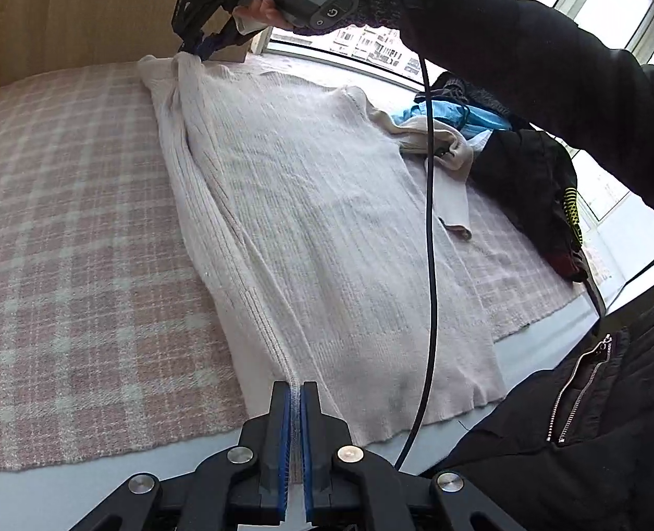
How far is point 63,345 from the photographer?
5.37 inches

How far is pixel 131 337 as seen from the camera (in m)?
0.155

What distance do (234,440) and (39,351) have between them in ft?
0.433

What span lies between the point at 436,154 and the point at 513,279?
224 millimetres

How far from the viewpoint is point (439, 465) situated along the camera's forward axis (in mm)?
180

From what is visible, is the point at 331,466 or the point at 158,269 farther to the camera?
the point at 158,269

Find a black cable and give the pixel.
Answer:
(429,244)

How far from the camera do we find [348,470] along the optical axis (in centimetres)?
6.7

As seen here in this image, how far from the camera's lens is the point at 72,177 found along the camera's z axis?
0.688ft

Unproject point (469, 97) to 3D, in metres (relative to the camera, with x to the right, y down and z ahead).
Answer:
(0.283, -0.337, 0.521)

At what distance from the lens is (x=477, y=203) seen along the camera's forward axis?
449 millimetres

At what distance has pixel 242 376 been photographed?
0.161 m

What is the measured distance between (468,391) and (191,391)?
0.207 metres

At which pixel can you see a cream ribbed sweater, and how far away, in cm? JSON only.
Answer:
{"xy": [317, 225], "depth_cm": 25.6}

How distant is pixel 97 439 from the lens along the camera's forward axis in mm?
115

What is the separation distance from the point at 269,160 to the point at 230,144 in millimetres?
45

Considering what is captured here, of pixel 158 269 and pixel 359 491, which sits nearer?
pixel 359 491

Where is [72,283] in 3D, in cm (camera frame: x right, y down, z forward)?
(-16.6, 0.6, 16.1)
